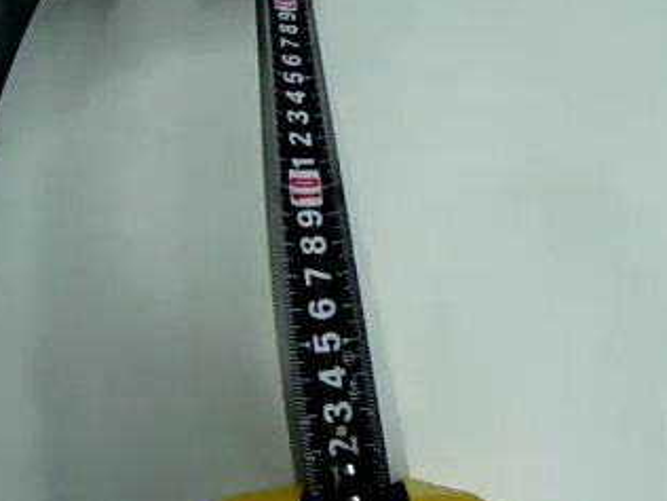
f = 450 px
**Judge whether the blade located at <309, 180> lies more than 220 mm away from the camera. Answer yes or no.**
no

**Figure out whether the point at <55, 22> or the point at <530, 284> is nearer the camera.**
point at <530, 284>

**Find the depth of the point at <13, 375>. Answer in mm. Leave out the unit.**
136

**i need the depth for the point at <501, 11>
Answer in mm. Leave out the unit.**
183

**Depth estimate for the point at <1, 337>, please. Answer in mm. Leave out the unit.**
141

**Q: distance between the blade located at <309, 180> and the point at <452, 140>? Answer in mm. Leave out the unit.**
56

**Could you check if the point at <338, 470> is closer to the camera than 63 mm? Answer yes or no.**
no

**Estimate the camera's range to the point at <452, 140>. Answer in mm. Leave out the unit.**
158

